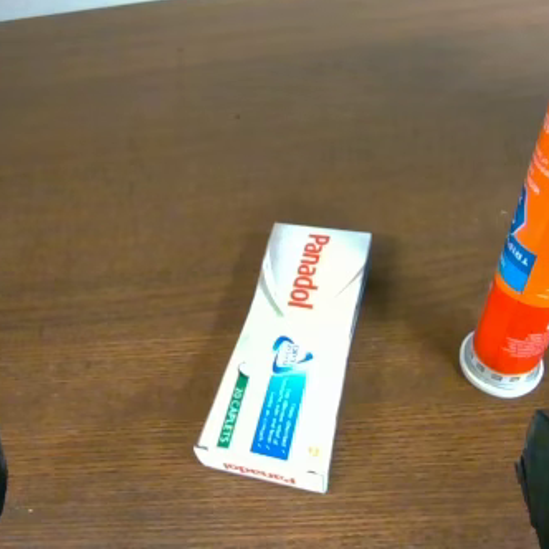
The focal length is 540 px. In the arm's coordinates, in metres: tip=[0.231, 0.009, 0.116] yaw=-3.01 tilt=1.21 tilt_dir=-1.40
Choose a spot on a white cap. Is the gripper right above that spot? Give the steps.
White cap: pixel (506, 386)
Going straight down, the gripper lands: below the image
Offset right in the image ≈ 0.089 m
Offset up in the image ≈ 0.074 m
Image right, in the arm's axes = (cos(yaw), sin(yaw)) = (cos(-3.01), sin(-3.01)) = (-0.991, -0.131)
Image up, in the arm's axes = (-sin(yaw), cos(yaw)) = (0.131, -0.991)
Move = offset right × image right + offset up × image up = 0.089 × (-0.991, -0.131) + 0.074 × (0.131, -0.991) = (-0.079, -0.085) m
Target = tip + move = (0.231, 0.009) + (-0.079, -0.085) = (0.152, -0.076) m
Length of the move = √((-0.079)² + (-0.085)²) = 0.116 m
Lined up (within 0.02 m)? 0.116 ≥ 0.02, so no
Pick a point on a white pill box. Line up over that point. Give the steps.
White pill box: pixel (268, 434)
Going straight down, the gripper lands: below the image
Offset right in the image ≈ -0.010 m
Offset up in the image ≈ 0.049 m
Image right, in the arm's axes = (cos(yaw), sin(yaw)) = (cos(-3.01), sin(-3.01)) = (-0.991, -0.131)
Image up, in the arm's axes = (-sin(yaw), cos(yaw)) = (0.131, -0.991)
Move = offset right × image right + offset up × image up = -0.010 × (-0.991, -0.131) + 0.049 × (0.131, -0.991) = (0.016, -0.047) m
Target = tip + move = (0.231, 0.009) + (0.016, -0.047) = (0.247, -0.038) m
Length of the move = √(0.016² + (-0.047)²) = 0.050 m
Lined up before moving (within 0.02 m)? 0.050 ≥ 0.02, so no
